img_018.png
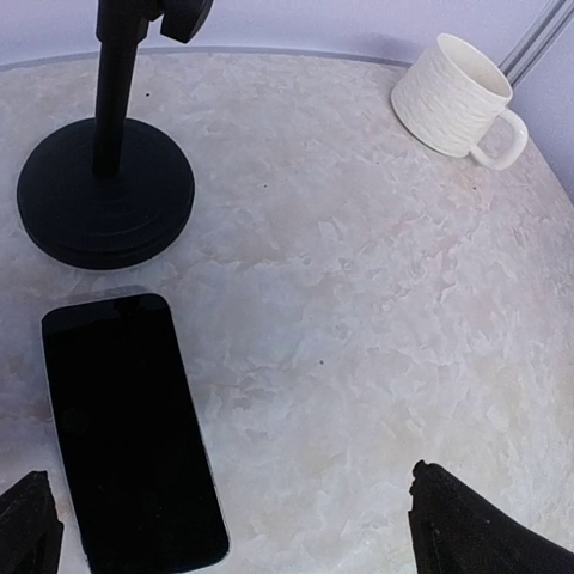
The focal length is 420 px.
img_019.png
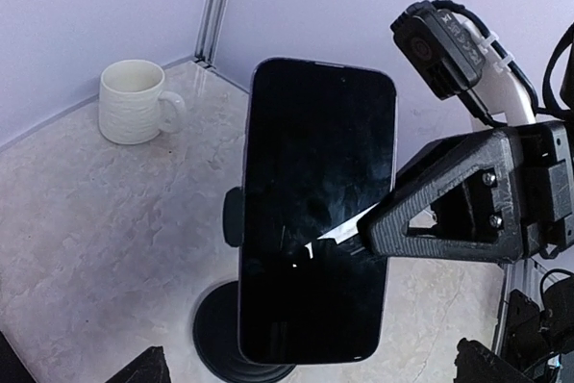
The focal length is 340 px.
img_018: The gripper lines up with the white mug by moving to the right.
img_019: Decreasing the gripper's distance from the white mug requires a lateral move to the left.
